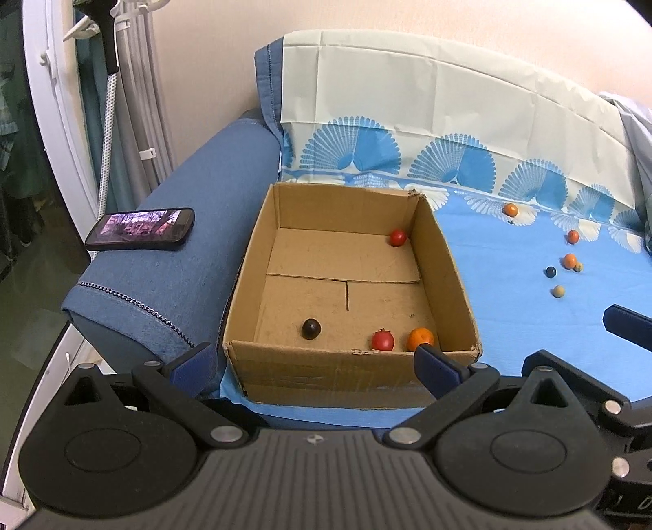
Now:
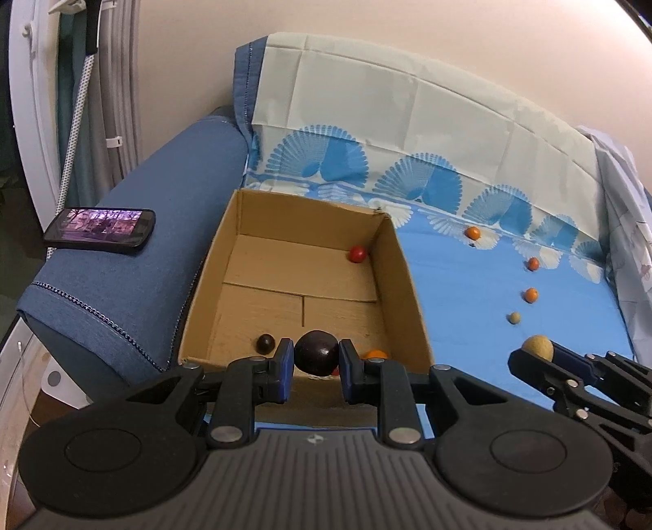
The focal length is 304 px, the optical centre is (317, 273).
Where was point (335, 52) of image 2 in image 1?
[351, 44]
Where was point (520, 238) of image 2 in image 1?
[558, 212]
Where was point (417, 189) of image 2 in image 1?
[451, 171]
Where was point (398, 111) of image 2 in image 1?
[422, 95]
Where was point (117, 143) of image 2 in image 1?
[150, 154]
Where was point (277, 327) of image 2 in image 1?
[322, 312]
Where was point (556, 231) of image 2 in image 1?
[593, 203]
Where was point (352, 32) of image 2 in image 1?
[365, 23]
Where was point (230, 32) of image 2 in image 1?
[247, 37]
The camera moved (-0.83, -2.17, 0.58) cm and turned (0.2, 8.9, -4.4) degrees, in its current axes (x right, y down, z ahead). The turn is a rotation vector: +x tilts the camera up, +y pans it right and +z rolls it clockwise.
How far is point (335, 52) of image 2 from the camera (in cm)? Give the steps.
Same point in image 1: (351, 44)
Lens distortion: too large to triangulate
Depth by eye ≈ 61.9 cm
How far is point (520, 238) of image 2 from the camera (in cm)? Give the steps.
Same point in image 1: (558, 212)
Lens distortion: too large to triangulate
Depth by eye ≈ 85.4 cm
